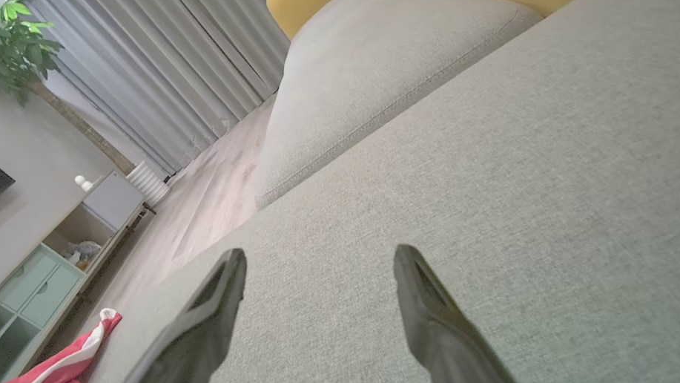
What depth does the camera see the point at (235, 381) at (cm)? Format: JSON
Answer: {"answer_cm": 23.9}
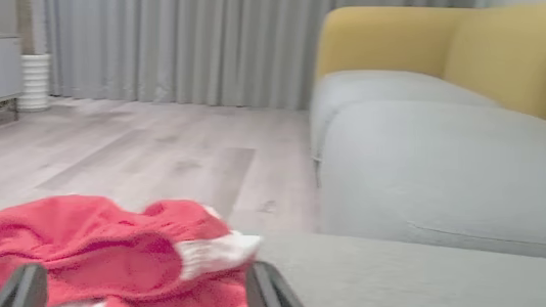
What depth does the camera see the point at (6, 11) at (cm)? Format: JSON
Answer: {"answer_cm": 321.7}
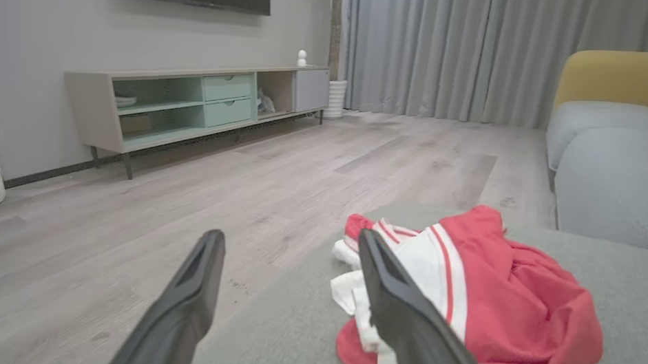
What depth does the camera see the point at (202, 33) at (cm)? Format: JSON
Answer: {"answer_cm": 227.0}
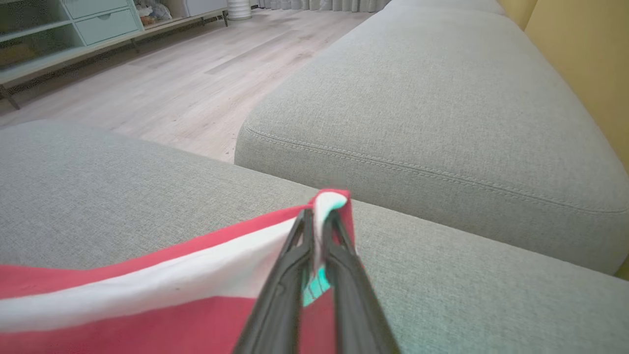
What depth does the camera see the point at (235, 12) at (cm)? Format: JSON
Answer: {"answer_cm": 260.4}
